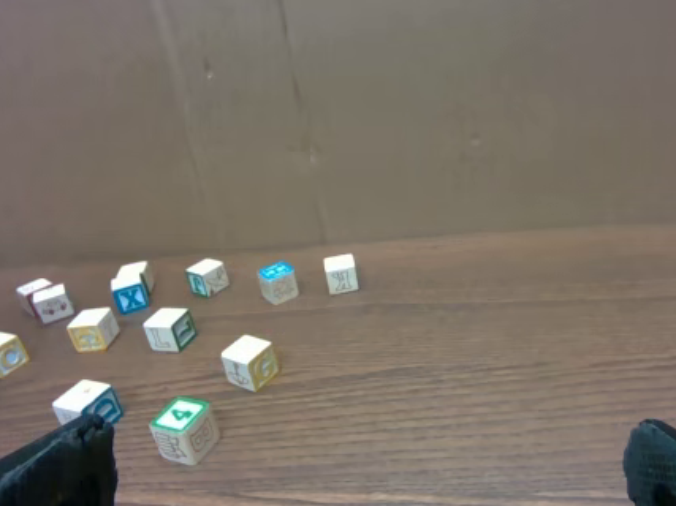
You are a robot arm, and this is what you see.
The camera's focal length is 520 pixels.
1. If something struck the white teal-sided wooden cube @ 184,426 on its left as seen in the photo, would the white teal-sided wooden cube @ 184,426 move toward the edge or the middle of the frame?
the middle
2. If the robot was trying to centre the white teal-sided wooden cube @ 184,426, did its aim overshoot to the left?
no
